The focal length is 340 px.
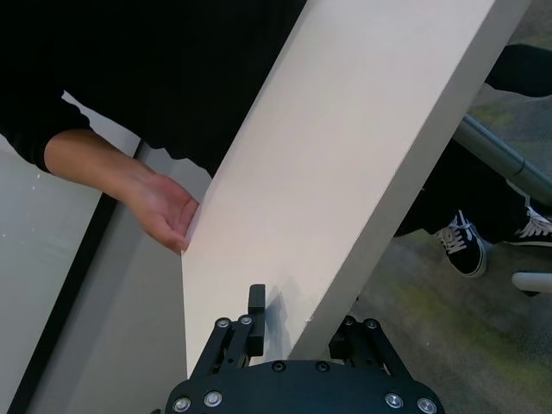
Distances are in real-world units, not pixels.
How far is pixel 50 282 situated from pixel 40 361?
0.30m

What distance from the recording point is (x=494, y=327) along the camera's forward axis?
2.896 feet

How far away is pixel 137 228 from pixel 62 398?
71.5cm

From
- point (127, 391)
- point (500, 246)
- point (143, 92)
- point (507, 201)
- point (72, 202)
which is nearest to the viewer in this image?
point (143, 92)

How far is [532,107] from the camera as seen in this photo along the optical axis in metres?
1.03

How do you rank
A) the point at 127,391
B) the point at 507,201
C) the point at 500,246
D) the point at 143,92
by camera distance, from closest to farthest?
the point at 143,92 < the point at 507,201 < the point at 500,246 < the point at 127,391

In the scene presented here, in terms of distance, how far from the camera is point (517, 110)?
3.512 feet

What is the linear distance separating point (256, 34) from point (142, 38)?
0.17 m

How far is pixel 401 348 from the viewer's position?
43.80 inches

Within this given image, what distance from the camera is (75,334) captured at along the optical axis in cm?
122.5

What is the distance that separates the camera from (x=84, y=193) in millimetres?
1131

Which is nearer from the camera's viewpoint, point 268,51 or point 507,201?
point 268,51

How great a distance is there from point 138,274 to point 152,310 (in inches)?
6.12

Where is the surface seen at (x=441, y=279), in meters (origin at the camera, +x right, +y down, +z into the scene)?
(0.545, 0.223, 1.083)

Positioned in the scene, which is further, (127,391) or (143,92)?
(127,391)

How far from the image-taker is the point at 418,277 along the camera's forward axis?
3.823ft

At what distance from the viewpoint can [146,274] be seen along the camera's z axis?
4.128 ft

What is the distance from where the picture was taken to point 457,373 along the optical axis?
36.26 inches

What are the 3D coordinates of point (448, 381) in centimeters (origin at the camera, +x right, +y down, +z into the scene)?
(49.2, 47.6, 93.1)

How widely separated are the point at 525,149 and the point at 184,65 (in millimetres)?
1014

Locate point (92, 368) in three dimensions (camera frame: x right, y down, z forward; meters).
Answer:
(-0.682, 0.601, 1.275)

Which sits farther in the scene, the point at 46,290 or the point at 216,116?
the point at 46,290

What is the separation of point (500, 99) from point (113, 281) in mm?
1504
